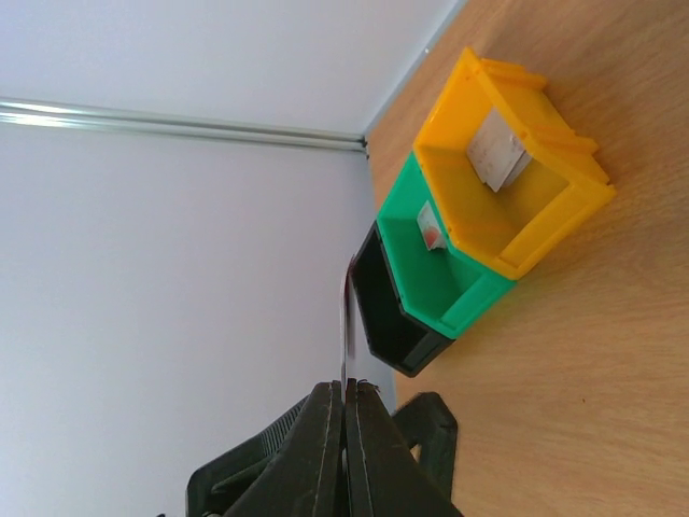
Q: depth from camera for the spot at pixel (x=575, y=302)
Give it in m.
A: Estimated at 0.360 meters.
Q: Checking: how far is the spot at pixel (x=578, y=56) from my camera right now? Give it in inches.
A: Roughly 14.0 inches.
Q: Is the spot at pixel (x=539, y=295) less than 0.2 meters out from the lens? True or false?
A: False
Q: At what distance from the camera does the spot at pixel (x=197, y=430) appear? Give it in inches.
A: The camera is 24.9 inches from the spot at pixel (x=197, y=430).
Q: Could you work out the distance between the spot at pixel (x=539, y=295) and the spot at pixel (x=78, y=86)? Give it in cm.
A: 69.1 centimeters or so.
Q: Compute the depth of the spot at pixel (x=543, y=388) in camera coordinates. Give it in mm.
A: Approximately 391 millimeters.
